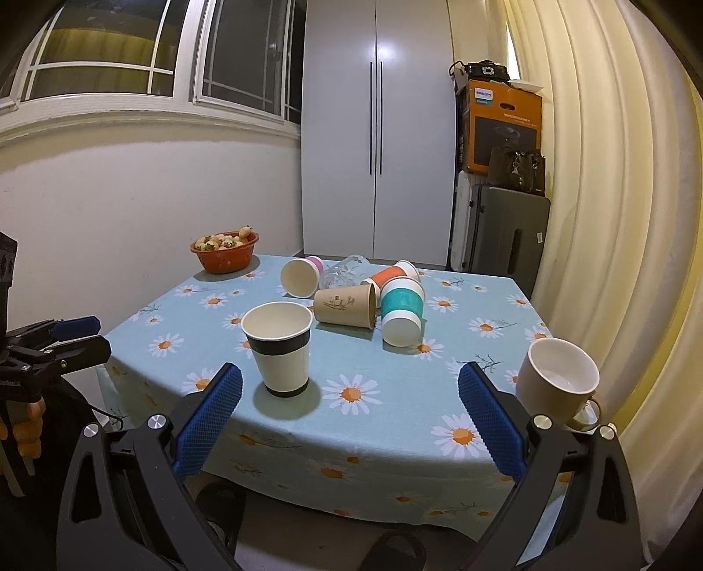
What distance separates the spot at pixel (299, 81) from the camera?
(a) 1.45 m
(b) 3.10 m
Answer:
a
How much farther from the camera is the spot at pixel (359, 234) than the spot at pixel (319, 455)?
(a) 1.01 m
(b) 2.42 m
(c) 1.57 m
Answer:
c
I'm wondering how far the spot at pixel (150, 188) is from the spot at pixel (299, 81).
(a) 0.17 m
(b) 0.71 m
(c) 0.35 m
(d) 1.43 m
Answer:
d
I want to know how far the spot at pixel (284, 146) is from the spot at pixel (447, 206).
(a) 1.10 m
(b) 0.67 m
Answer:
a
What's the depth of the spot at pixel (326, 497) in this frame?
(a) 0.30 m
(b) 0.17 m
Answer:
a
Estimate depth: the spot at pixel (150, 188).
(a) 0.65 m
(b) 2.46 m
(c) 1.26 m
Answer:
a
